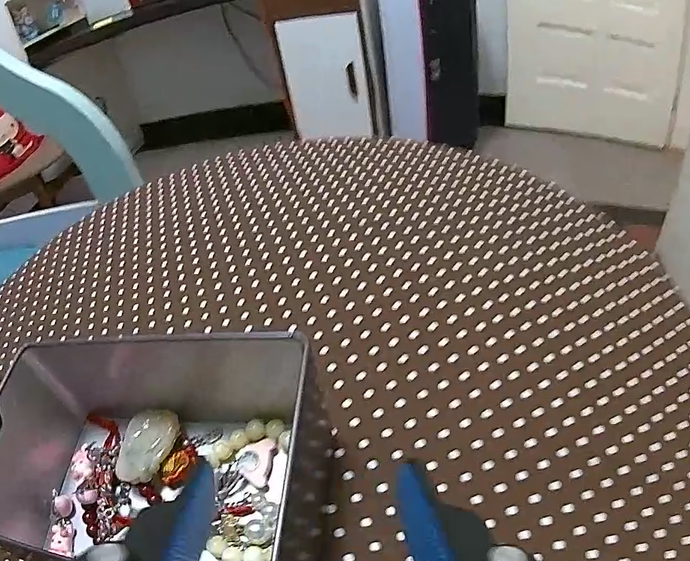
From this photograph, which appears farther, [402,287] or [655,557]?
[402,287]

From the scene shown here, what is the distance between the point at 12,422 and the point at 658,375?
1.081 feet

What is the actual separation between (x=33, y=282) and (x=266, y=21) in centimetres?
129.5

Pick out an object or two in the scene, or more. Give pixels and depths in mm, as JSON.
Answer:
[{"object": "grey metal tin", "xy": [154, 361], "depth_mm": 182}, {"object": "round brown polka-dot table", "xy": [494, 312], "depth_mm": 252}]

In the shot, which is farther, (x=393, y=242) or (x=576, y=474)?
(x=393, y=242)

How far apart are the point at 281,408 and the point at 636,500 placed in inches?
6.72

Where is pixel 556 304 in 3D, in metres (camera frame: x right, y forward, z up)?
(0.123, 0.251, -0.010)

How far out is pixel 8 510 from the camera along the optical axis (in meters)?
0.152

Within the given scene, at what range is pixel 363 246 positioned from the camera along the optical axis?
30.7 centimetres

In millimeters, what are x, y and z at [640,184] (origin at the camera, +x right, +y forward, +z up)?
(1224, 1621, 440)

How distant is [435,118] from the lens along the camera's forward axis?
1661mm

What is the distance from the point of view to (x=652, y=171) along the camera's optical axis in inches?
66.82

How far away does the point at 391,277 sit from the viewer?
0.926 ft

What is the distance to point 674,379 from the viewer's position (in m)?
0.203

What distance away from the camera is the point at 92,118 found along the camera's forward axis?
674mm

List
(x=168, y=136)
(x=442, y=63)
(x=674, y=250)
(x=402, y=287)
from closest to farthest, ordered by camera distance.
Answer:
(x=402, y=287), (x=674, y=250), (x=442, y=63), (x=168, y=136)

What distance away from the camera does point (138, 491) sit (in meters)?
0.187

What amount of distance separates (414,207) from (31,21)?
7.003 feet
